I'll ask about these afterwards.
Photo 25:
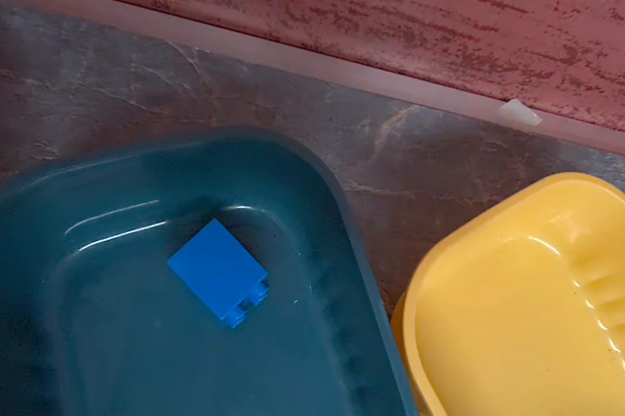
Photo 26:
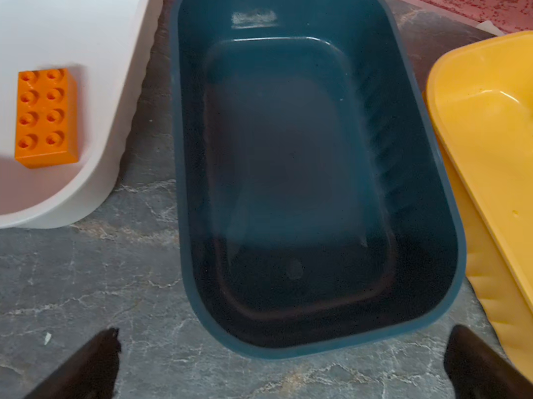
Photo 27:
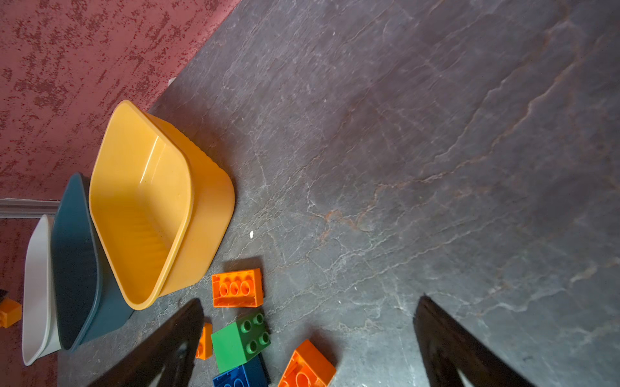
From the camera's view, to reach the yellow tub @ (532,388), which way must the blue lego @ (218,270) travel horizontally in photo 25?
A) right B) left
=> A) right
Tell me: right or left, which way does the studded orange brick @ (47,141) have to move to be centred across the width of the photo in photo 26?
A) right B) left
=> A) right
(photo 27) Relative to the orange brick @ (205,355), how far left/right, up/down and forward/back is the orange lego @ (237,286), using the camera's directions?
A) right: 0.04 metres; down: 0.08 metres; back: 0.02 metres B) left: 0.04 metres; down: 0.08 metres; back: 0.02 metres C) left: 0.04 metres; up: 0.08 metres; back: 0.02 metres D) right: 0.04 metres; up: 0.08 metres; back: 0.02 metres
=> D) right: 0.04 metres; up: 0.08 metres; back: 0.02 metres
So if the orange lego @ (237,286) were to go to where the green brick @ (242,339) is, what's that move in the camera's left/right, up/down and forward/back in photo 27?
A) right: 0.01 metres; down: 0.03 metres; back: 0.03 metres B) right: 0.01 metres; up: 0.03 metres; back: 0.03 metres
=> A) right: 0.01 metres; down: 0.03 metres; back: 0.03 metres
